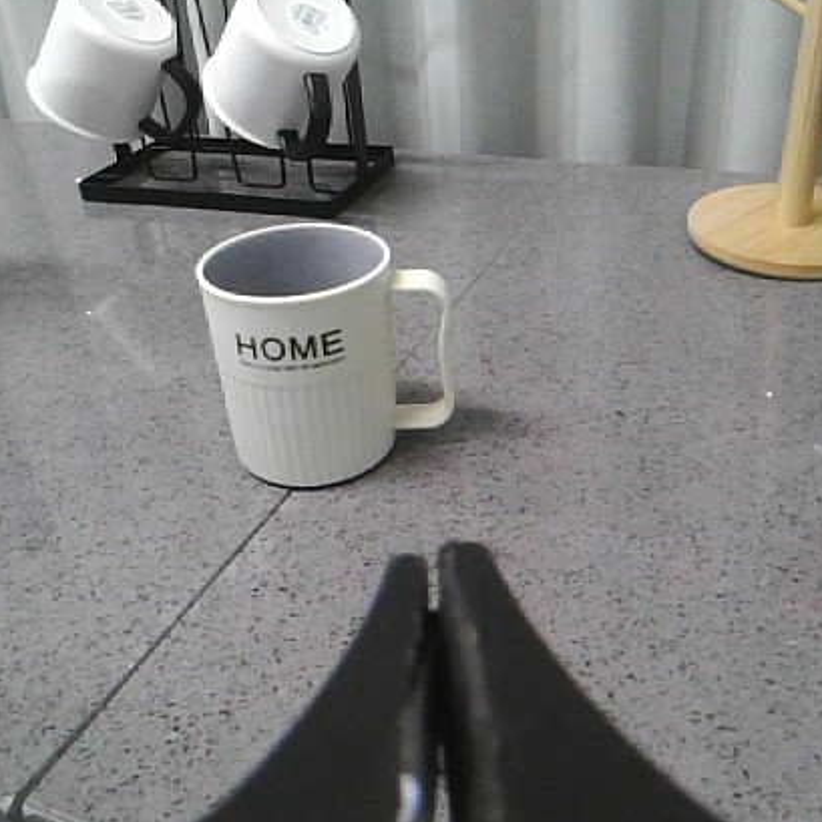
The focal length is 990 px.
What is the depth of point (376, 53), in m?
0.85
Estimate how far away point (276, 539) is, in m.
0.41
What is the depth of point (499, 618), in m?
0.10
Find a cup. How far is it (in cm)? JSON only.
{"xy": [332, 344], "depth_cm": 40.4}
